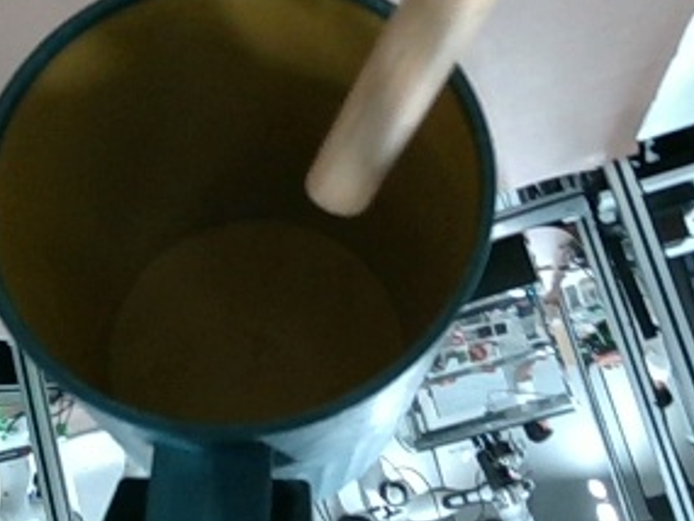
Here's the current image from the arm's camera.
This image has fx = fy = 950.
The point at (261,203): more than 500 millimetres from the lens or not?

No.

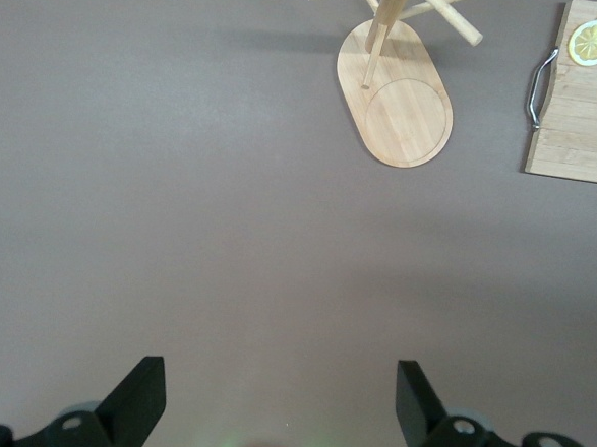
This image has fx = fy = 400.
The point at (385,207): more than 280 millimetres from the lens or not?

Yes.

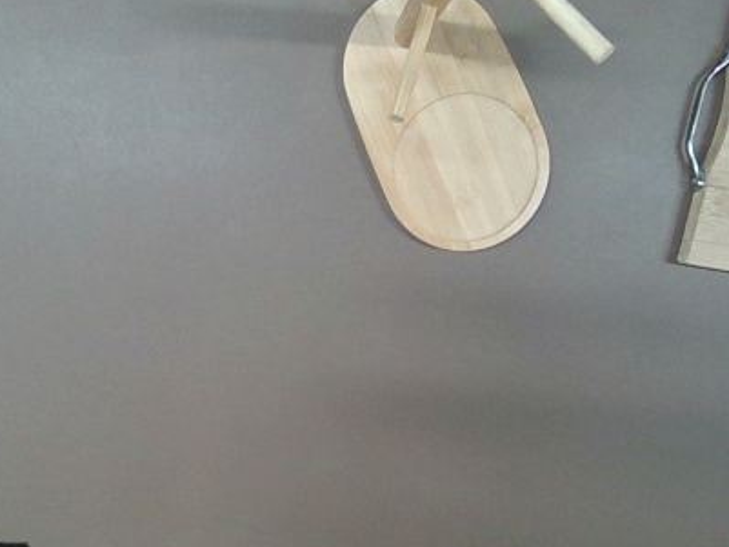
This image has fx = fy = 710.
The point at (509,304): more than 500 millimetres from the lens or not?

Yes.

